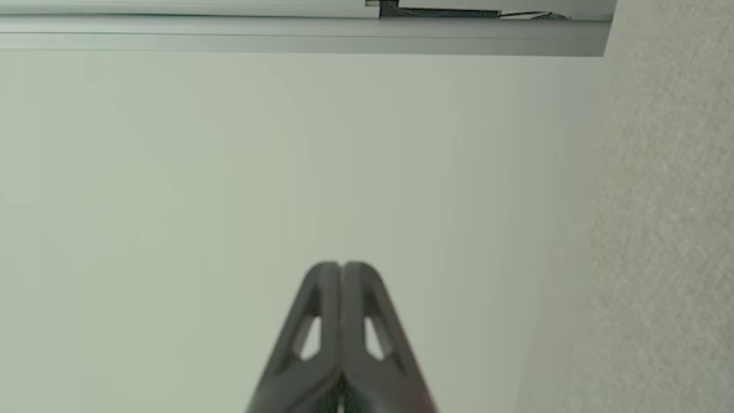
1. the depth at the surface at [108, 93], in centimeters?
70.1 cm
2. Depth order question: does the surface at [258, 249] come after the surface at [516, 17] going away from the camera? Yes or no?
Yes
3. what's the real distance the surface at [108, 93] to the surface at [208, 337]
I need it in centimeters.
39.8 cm
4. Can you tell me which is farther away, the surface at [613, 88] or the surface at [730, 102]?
The surface at [613, 88]
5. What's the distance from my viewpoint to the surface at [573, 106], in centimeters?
71.1 cm
